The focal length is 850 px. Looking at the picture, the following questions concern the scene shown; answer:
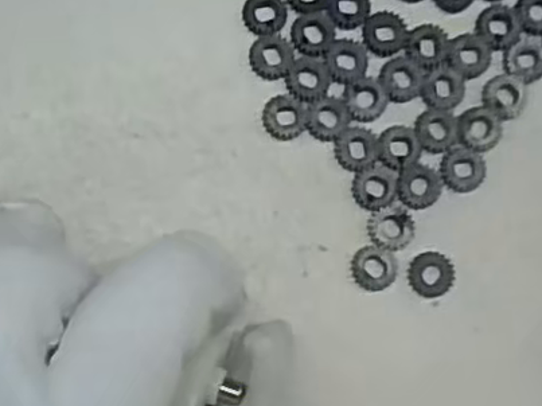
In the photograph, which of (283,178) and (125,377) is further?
(283,178)

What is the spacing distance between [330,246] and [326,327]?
0.019 metres

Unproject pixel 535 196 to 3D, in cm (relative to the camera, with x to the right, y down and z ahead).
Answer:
(6.2, -0.1, 22.1)

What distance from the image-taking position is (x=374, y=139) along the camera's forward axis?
8.42 inches

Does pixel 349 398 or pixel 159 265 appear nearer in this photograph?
pixel 159 265

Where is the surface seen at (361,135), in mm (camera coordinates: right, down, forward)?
(20, -16, 214)

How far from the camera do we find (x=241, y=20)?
21.1cm

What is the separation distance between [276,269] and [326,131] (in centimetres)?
3.5

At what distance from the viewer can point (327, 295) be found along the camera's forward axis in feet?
0.677

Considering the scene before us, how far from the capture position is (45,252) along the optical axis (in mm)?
164

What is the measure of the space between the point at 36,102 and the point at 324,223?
0.245ft

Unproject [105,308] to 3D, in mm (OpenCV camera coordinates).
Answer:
(-31, 20, 157)

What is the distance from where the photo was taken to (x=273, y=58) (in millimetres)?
211

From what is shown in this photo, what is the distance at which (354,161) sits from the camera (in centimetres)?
21.2

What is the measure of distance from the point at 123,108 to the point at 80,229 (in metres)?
0.031

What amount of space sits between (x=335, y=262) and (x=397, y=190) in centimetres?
2.3

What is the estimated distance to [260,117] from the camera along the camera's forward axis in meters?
0.210

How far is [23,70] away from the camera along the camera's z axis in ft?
0.655

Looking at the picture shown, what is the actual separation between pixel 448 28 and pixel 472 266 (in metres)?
0.058

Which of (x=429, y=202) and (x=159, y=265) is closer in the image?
(x=159, y=265)

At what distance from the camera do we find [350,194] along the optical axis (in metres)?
0.211
